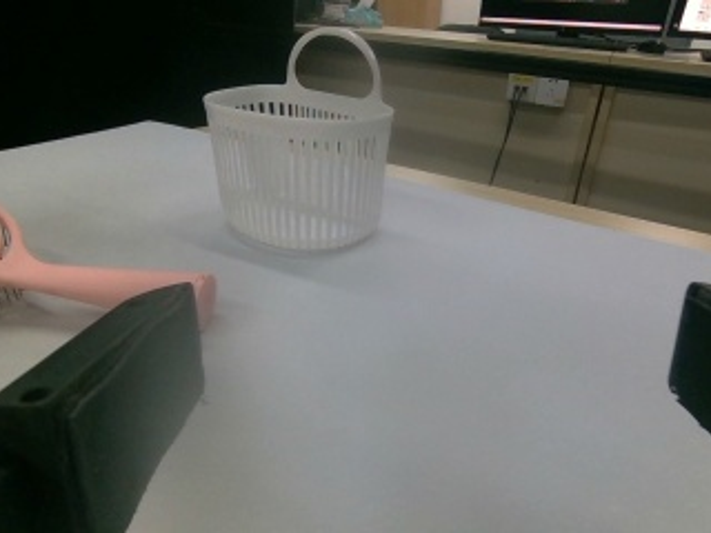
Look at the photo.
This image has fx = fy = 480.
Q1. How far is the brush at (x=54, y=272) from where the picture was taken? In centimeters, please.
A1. 25.9 cm

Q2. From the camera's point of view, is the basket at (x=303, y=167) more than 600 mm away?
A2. No

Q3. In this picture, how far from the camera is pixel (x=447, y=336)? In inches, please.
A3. 10.4 in

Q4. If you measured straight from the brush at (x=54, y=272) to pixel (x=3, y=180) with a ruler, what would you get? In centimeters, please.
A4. 27.6 cm

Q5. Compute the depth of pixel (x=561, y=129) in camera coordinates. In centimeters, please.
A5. 138.6 cm

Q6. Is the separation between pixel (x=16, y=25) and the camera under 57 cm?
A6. No

